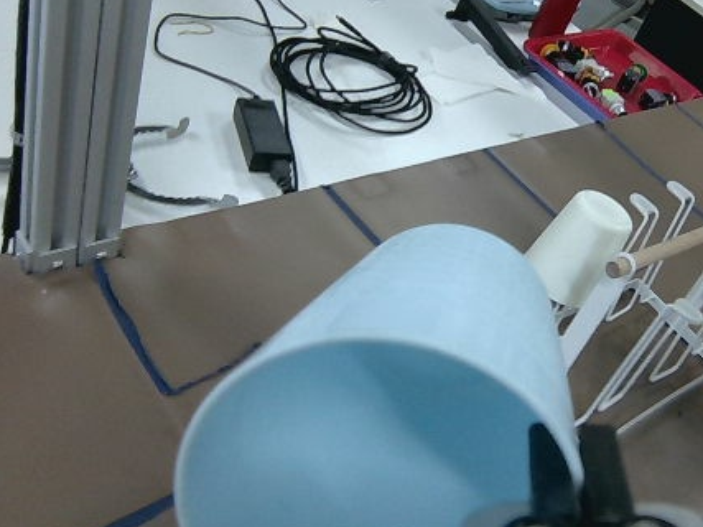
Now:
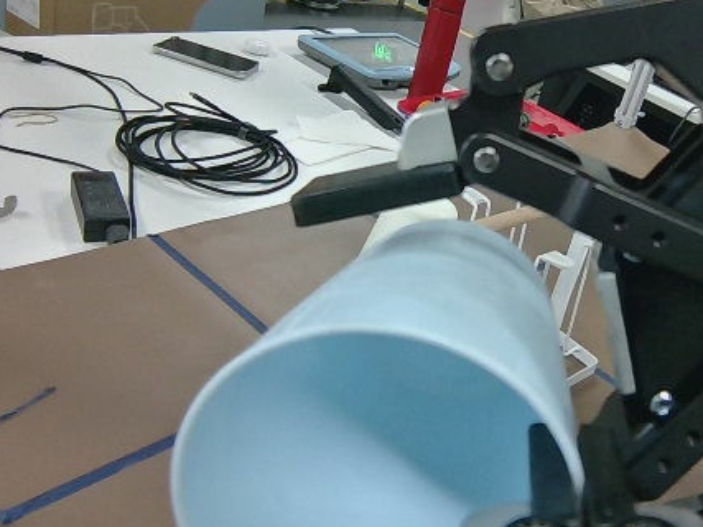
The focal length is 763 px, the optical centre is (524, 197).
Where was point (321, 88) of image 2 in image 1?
[449, 15]
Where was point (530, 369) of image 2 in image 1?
moved
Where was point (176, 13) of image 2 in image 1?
out of view
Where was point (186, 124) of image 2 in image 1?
[331, 48]
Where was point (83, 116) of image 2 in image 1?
[236, 28]
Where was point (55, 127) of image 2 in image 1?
[211, 39]
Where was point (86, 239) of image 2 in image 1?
[251, 169]
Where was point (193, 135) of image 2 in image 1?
[336, 61]
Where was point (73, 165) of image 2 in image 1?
[231, 84]
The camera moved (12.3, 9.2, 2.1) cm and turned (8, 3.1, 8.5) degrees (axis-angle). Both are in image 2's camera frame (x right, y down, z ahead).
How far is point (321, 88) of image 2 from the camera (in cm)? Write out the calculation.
Same point in image 1: (449, 15)
Lens distortion: small
Without the rotation = (449, 15) rotated by (-8, -3.1, -8.5) degrees = (391, 139)
Disparity in x = 391 - 321 = 70 px
Pixels from centre = 391 - 524 = -133 px
Depth = (focal length × move right - pixels from centre × move ahead) / disparity = (763 × 12.3 - (-133) × 2.1) / 70 = (9384.9 - (-279.3)) / 70 = 9664.2 / 70 = 138.1 cm
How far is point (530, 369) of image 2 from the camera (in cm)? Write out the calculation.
Same point in image 1: it moved, so can't triangulate
Depth by eye ≈ 14.1 cm
